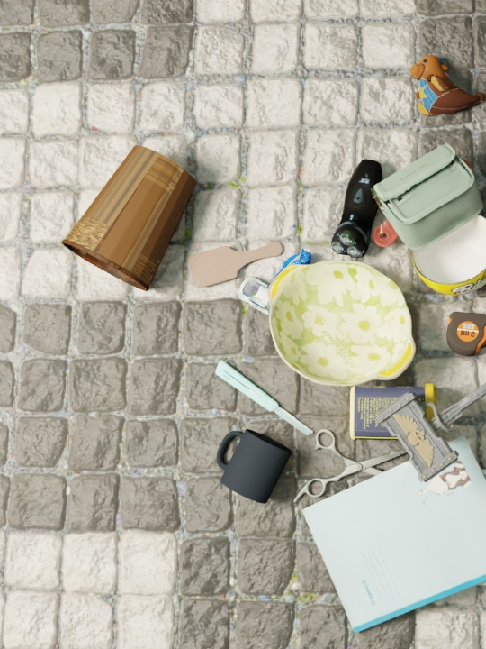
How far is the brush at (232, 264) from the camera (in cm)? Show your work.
Opposite edges: (189, 273), (283, 248)
True size across the line of sight ≈ 14.0 cm
Apparent size = √((283 − 189)² + (273 − 248)²) = 97 px
Focal length ≈ 830 px
Depth = focal length × true size ÷ apparent size = 830 × 14.0 ÷ 97 = 119.8 cm
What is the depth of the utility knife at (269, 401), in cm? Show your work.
Opposite edges: (216, 364), (310, 435)
True size across the line of sight ≈ 16.5 cm
Apparent size = √((310 − 216)² + (435 − 364)²) = 118 px
Depth = focal length × true size ÷ apparent size = 830 × 16.5 ÷ 118 = 116.1 cm
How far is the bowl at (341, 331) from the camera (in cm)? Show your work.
Opposite edges: (269, 323), (412, 324)
True size across the line of sight ≈ 19.5 cm
Apparent size = √((412 − 269)² + (324 − 323)²) = 143 px
Depth = focal length × true size ÷ apparent size = 830 × 19.5 ÷ 143 = 113.2 cm
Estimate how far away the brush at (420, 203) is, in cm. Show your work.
Opposite edges: (388, 223), (472, 172)
True size across the line of sight ≈ 13.8 cm
Apparent size = √((472 − 388)² + (223 − 172)²) = 98 px
Depth = focal length × true size ÷ apparent size = 830 × 13.8 ÷ 98 = 116.9 cm
